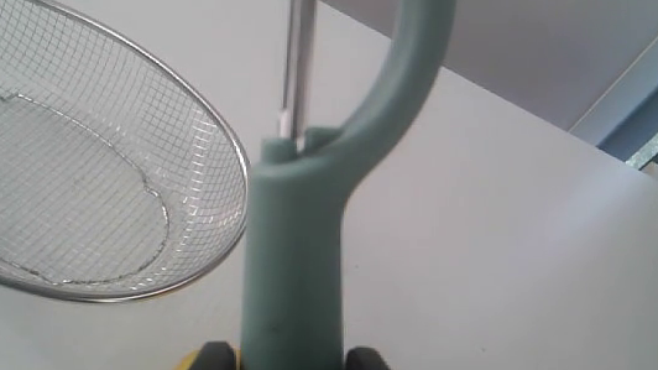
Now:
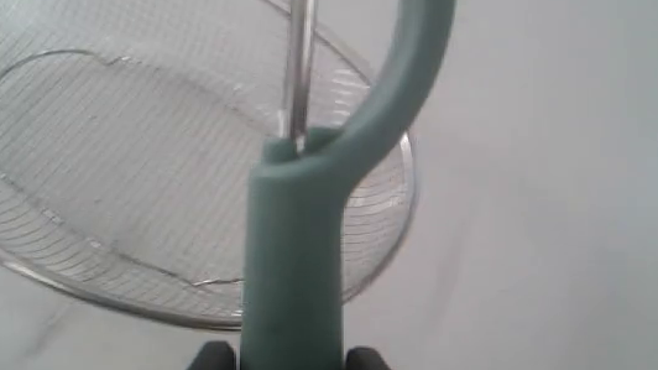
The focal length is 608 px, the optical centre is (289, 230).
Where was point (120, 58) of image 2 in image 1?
[15, 95]
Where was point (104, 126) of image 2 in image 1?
out of view
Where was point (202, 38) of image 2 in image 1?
[91, 88]
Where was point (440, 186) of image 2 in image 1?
hidden
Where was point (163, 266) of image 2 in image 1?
[27, 266]
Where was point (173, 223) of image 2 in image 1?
[42, 232]
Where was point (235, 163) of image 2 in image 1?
[107, 191]
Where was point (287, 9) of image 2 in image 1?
[164, 71]
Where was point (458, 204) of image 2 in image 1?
hidden
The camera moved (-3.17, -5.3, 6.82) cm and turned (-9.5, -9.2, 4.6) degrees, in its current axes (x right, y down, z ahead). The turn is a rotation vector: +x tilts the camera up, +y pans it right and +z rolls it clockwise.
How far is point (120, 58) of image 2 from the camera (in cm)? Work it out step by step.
In image 1: (15, 95)
Lens distortion: small
Corrected for the turn = (15, 95) rotated by (9.5, 9.2, -4.6) degrees = (102, 15)
Shift in y = 15 − 58 = -43 px
Pixels from centre = 15 − 230 = -215 px
Depth = (focal length × move down − pixels from centre × move ahead) ÷ shift = (608 × (-5.3) − (-215) × 6.82) ÷ (-43) = (-3222.4 − (-1466.3)) ÷ (-43) = -1756.1 ÷ (-43) = 40.8 cm
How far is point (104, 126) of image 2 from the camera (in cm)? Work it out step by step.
In image 1: out of view, so can't triangulate
Depth ≈ 38.2 cm
